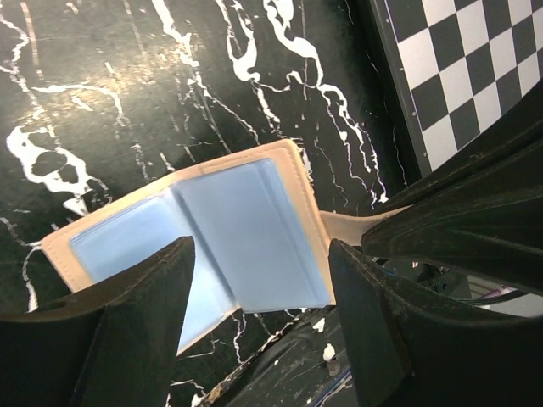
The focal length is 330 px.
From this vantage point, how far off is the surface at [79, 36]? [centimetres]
17.0
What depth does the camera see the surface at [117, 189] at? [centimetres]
18.8
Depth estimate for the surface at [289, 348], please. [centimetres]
26.5
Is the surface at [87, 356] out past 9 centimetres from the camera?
Nope.
